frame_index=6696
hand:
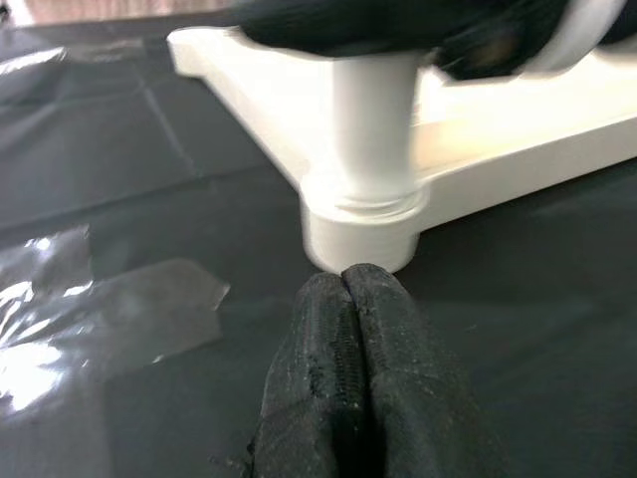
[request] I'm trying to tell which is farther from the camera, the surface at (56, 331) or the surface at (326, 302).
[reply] the surface at (56, 331)
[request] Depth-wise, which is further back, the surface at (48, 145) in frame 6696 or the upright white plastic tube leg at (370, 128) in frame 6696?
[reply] the surface at (48, 145) in frame 6696
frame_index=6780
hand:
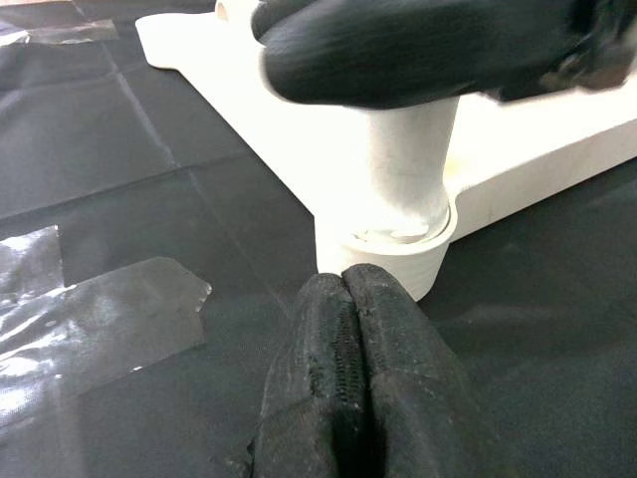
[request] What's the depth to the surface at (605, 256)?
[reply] ~7.5 inches
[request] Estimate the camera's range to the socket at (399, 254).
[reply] ~5.4 inches
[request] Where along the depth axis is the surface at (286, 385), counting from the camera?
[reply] ~2.5 inches
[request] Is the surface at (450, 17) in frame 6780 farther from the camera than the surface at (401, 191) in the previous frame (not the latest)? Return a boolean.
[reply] false
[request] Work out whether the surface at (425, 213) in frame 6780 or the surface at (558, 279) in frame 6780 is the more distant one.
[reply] the surface at (558, 279) in frame 6780
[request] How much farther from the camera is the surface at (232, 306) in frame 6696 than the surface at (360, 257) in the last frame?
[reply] 1.4 inches
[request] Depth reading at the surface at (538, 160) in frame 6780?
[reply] ~7.3 inches
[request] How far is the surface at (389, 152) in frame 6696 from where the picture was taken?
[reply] ~6.0 inches
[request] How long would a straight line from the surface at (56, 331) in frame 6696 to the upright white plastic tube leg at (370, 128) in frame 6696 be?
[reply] ~5.8 inches
